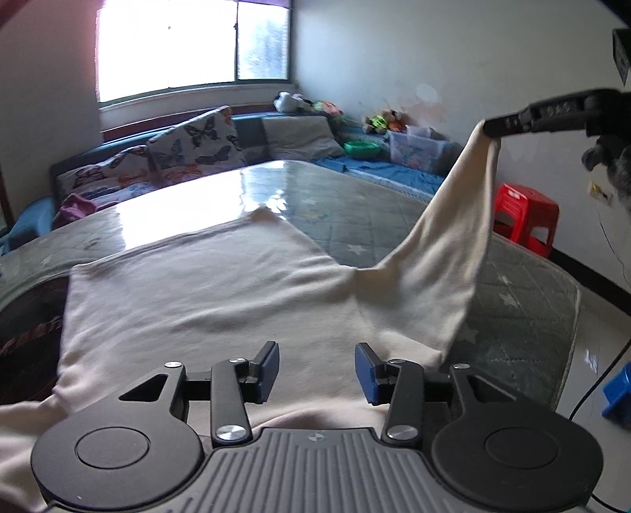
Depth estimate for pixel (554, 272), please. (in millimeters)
311mm
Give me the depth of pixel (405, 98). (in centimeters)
195.0cm
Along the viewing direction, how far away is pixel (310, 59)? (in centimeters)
243.5cm
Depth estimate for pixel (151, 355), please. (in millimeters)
191mm
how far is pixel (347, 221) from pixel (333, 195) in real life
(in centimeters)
11.3cm
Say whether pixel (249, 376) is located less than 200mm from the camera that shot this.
yes
